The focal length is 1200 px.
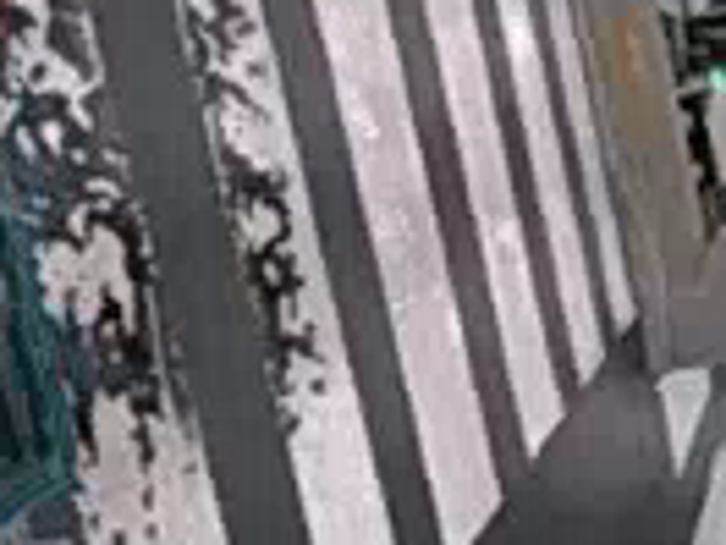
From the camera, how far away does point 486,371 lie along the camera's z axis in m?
3.830

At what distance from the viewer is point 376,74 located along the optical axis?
132.85 inches

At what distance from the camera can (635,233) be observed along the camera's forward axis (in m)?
6.591

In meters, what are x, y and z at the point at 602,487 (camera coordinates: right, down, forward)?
(0.991, 0.902, 4.999)

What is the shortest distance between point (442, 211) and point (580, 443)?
1.542 m

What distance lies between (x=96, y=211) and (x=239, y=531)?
682 mm

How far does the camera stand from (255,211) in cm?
257.6

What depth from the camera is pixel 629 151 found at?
6.740 metres

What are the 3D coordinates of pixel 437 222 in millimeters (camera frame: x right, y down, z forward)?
(218, -145, 3639)

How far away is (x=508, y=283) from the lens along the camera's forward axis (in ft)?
13.839

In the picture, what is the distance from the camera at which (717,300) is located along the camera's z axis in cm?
658.7

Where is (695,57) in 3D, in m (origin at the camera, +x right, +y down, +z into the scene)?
(2.529, -1.630, 9.382)

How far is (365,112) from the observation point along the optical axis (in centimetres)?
326.5

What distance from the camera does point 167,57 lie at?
2356mm

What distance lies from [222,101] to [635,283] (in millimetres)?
4336

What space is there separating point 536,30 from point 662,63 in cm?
249.0
